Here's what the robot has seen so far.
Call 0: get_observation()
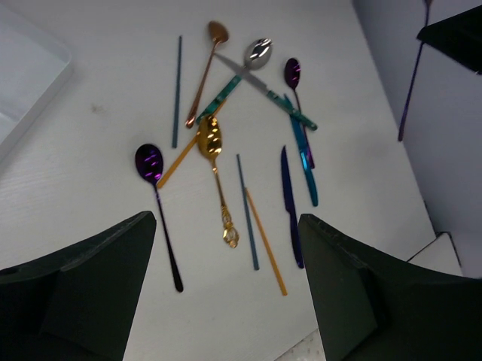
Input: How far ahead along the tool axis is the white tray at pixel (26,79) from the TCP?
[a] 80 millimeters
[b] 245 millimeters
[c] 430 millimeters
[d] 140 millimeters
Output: [b]
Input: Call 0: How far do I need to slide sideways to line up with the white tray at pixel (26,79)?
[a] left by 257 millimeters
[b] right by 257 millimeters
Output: [a]
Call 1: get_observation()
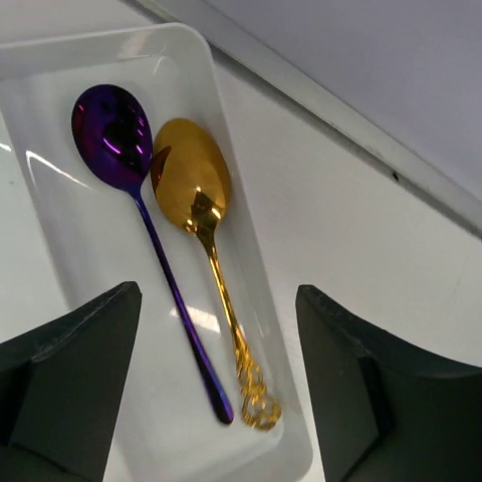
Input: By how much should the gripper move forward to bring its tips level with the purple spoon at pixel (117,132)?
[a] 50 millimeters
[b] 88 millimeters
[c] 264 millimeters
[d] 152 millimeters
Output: [b]
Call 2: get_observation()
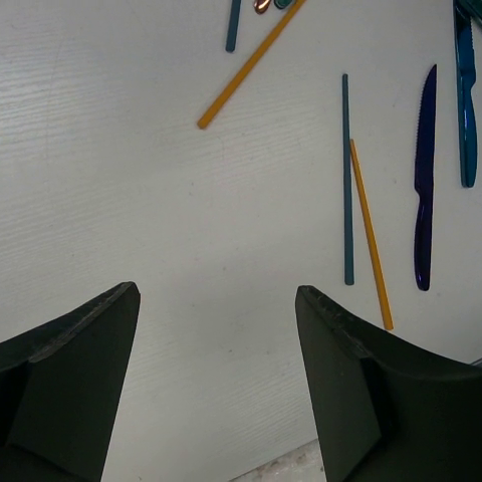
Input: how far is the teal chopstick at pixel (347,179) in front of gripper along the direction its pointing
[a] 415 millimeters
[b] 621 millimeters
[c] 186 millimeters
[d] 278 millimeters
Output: [c]
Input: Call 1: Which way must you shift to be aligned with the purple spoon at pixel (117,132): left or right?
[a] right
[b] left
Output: [b]
